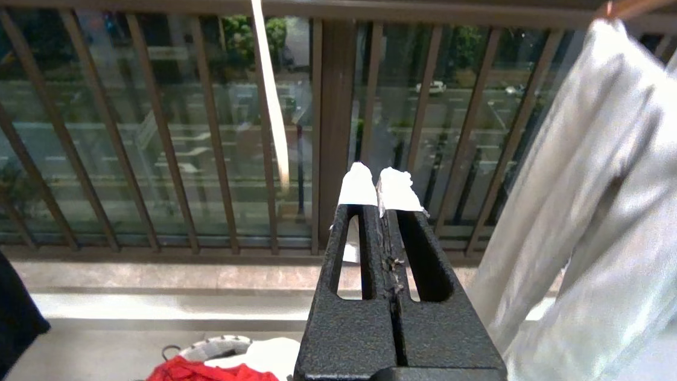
depth at the dark balcony railing bars at pixel (195, 127) = 39.1 inches
more distant: point (125, 243) or point (12, 177) = point (125, 243)
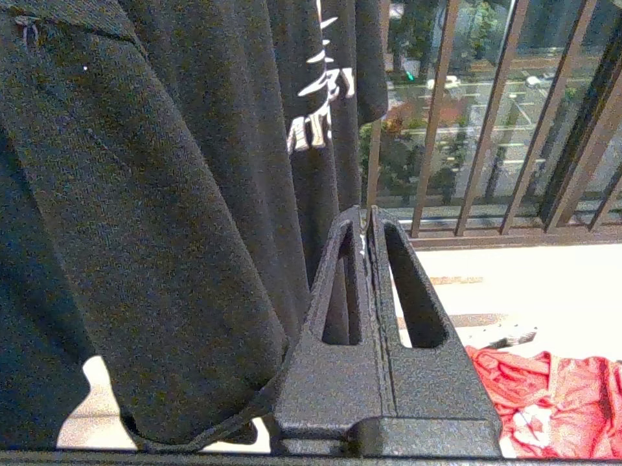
depth at point (437, 36) = 32.3 inches
more distant: point (541, 60) or point (558, 232) = point (558, 232)
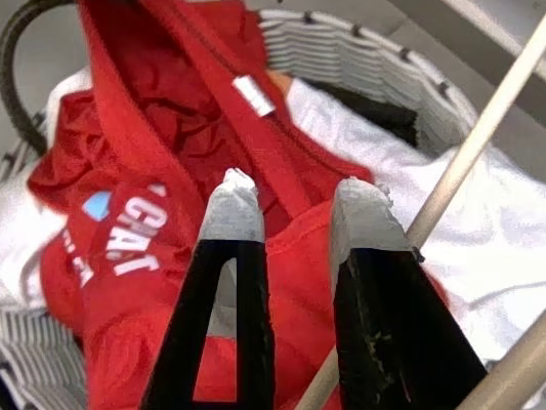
depth at point (29, 14) = 18.1 inches
